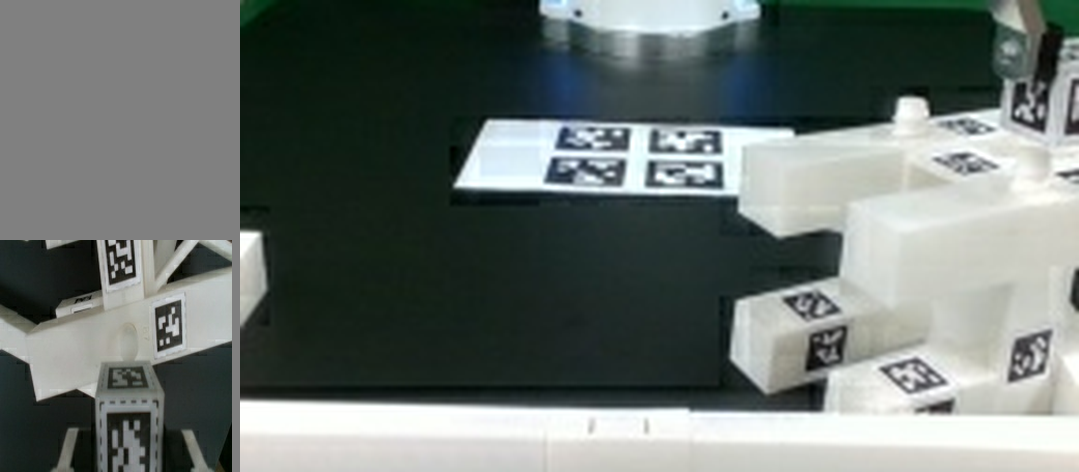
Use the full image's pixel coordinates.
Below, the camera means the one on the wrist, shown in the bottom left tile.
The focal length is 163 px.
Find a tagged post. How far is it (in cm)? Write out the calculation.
Position in the image: (130, 406)
Endpoints: (95, 416), (163, 416)
Size in pixels = 163 - 95 = 68 px
True size ≈ 3.0 cm
Depth = focal length * true size / size in pixels = 163 * 3.0 / 68 = 7.2 cm
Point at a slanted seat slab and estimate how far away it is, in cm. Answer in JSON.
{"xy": [72, 349], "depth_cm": 12.5}
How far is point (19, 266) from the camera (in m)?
0.209
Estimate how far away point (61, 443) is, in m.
0.251
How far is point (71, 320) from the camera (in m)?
0.125
